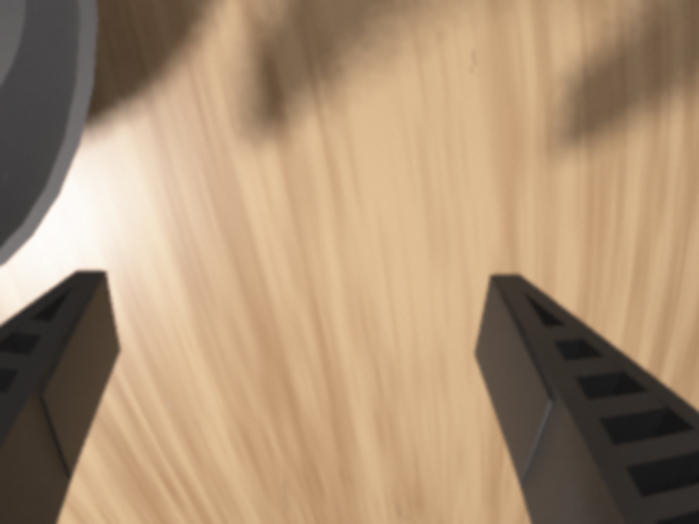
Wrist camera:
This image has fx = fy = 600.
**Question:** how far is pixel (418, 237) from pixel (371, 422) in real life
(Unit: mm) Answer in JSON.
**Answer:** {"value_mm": 66}

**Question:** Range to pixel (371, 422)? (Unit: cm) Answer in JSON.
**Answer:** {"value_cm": 18.2}

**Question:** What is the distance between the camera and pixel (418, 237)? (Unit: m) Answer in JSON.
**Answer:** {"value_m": 0.148}

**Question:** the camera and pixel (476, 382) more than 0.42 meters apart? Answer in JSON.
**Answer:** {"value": false}

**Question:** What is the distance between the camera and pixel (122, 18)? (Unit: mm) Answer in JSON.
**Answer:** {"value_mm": 115}

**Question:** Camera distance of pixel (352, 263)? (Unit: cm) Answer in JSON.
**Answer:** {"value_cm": 15.1}

